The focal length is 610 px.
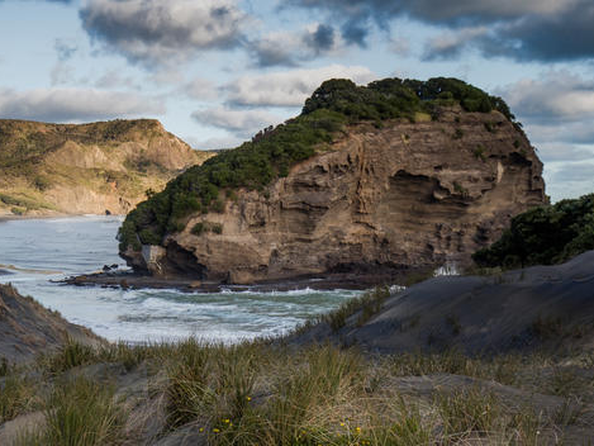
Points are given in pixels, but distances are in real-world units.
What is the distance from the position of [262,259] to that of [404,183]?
15.4 meters

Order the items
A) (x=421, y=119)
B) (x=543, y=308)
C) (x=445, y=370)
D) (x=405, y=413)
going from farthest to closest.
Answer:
(x=421, y=119) → (x=543, y=308) → (x=445, y=370) → (x=405, y=413)

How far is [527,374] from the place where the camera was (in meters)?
5.73

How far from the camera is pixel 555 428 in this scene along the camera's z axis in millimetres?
3696

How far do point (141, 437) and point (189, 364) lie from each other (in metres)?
0.76

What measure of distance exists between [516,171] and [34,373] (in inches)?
2259

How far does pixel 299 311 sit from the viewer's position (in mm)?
33274

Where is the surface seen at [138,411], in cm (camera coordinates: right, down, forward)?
(-107, 127, 397)

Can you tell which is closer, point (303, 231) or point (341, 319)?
point (341, 319)

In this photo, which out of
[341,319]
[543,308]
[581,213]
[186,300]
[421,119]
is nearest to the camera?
[543,308]

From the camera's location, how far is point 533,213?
2905cm

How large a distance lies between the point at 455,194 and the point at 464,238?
381 cm

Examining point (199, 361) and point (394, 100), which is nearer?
point (199, 361)

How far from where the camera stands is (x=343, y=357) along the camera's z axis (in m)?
4.53

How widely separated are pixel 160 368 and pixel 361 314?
34.3ft

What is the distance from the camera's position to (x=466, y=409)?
141 inches

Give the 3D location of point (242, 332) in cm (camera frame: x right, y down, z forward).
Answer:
(-247, 481, 2667)

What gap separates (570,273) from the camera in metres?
12.8

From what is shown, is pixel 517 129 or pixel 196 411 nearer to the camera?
pixel 196 411

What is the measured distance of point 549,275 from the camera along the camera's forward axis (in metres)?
13.3

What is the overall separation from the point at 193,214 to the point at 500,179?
2835cm

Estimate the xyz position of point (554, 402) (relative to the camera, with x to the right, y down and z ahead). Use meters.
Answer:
(1.65, 1.18, 4.39)

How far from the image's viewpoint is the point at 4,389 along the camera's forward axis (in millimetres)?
4436
